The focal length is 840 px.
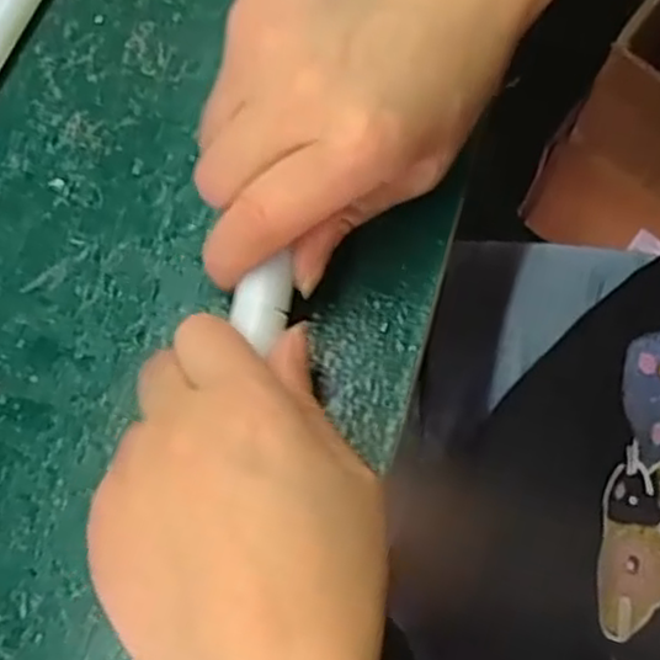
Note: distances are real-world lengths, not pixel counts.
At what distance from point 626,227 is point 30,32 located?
2.524 feet

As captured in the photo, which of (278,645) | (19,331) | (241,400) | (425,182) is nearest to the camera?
(278,645)

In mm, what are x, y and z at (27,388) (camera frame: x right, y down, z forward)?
(-100, 19, 277)

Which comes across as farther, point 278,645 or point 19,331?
point 19,331

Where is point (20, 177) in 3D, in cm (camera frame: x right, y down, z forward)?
(-10.9, -5.3, 29.7)

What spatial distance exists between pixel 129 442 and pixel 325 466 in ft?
0.175

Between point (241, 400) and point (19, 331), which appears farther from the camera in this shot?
point (19, 331)

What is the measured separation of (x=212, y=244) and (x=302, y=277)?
30 mm

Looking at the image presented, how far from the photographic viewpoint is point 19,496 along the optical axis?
26.7 cm

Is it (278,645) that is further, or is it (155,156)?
(155,156)

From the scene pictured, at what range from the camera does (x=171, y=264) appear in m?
0.287

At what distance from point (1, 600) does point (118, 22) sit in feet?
0.674

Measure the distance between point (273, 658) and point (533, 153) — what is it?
111.8cm

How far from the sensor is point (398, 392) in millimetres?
275

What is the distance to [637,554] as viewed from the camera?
38.0 centimetres

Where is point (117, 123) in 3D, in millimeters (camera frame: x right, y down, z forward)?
(-76, -74, 302)

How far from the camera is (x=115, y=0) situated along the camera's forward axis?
1.033ft

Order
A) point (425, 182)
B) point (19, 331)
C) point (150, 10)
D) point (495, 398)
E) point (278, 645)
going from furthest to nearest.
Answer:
1. point (495, 398)
2. point (150, 10)
3. point (19, 331)
4. point (425, 182)
5. point (278, 645)

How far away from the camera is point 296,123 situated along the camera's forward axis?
0.228 m

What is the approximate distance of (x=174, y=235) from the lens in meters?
0.290

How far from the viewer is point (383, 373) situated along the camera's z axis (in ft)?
0.907

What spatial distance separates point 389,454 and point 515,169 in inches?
40.76

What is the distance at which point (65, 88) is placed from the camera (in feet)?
1.002
